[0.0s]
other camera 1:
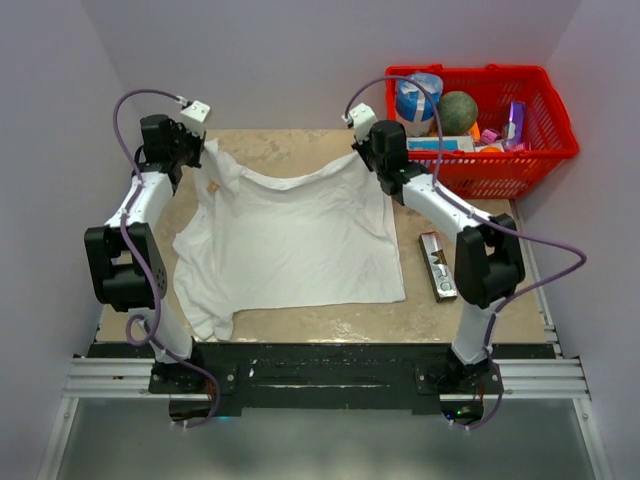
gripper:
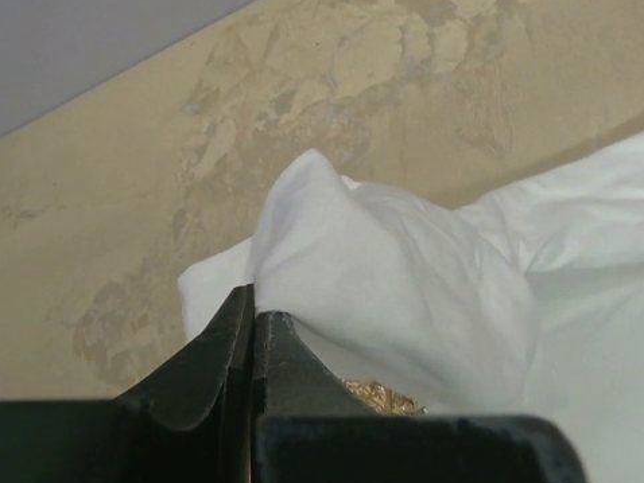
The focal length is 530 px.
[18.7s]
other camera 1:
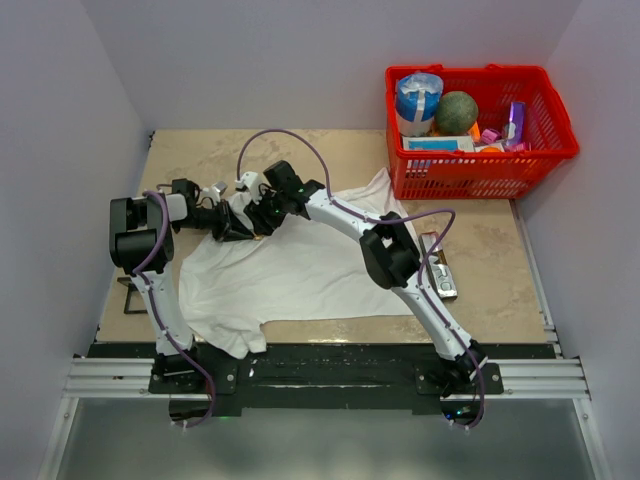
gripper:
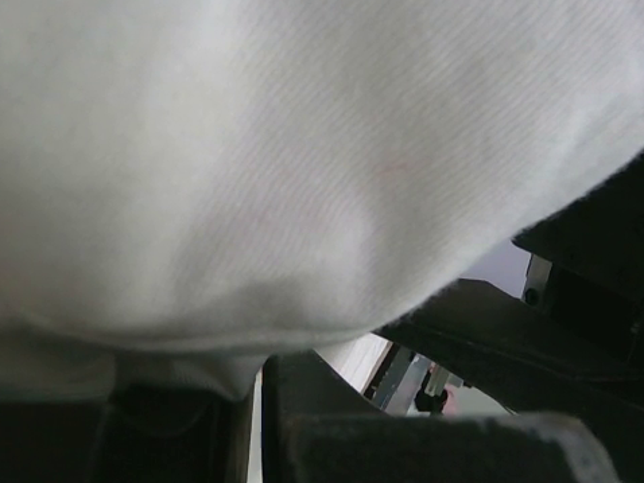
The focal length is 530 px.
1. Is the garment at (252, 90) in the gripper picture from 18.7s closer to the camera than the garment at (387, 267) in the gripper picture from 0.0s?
yes
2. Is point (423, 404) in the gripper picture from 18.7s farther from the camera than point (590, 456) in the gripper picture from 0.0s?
yes
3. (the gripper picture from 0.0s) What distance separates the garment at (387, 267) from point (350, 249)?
about 11mm
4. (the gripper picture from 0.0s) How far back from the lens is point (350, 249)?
about 140mm
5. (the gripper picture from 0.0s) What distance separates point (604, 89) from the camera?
about 337mm
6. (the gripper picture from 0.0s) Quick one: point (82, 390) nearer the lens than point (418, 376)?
no
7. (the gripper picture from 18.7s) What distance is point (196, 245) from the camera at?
about 62mm
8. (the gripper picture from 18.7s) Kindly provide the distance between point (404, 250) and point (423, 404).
about 2418mm
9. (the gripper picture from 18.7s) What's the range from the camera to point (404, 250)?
about 67mm
